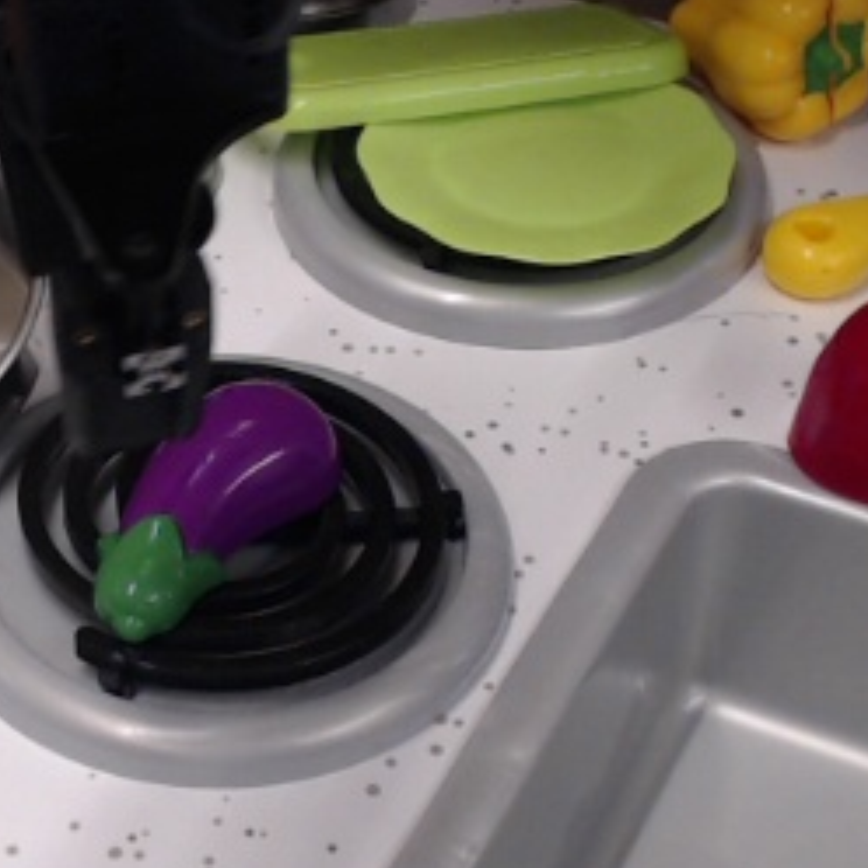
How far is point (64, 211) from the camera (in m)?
0.438
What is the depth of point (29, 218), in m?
0.437
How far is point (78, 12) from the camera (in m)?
0.354
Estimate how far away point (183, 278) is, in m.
0.372
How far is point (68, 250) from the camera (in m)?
0.447
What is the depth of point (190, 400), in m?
0.407
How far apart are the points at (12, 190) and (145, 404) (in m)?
0.059
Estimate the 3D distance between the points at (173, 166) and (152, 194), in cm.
0.8
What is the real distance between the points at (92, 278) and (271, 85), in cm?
4.7
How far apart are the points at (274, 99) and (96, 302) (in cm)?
5.0
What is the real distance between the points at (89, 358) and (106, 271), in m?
0.017
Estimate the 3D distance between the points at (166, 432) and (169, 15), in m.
0.085
